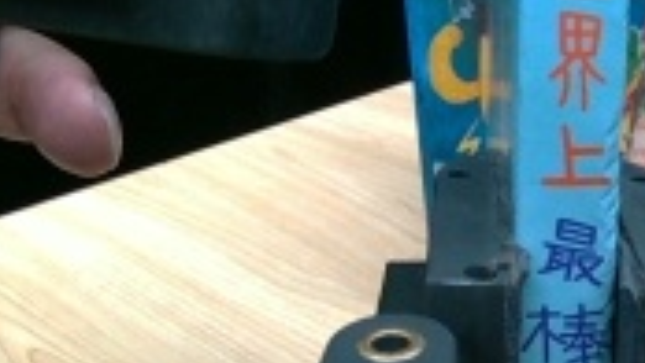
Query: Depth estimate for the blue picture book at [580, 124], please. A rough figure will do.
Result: 3 inches.
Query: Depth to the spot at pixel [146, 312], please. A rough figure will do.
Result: 16 inches.
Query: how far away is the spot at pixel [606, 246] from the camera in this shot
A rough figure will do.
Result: 3 inches.
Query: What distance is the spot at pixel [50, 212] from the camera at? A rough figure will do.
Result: 20 inches.
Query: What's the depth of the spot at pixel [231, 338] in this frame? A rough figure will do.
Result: 15 inches.
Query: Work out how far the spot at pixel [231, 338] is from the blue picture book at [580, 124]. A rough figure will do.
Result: 13 inches.
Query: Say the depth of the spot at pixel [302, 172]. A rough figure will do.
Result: 22 inches.
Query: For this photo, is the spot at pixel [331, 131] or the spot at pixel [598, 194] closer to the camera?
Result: The spot at pixel [598, 194].
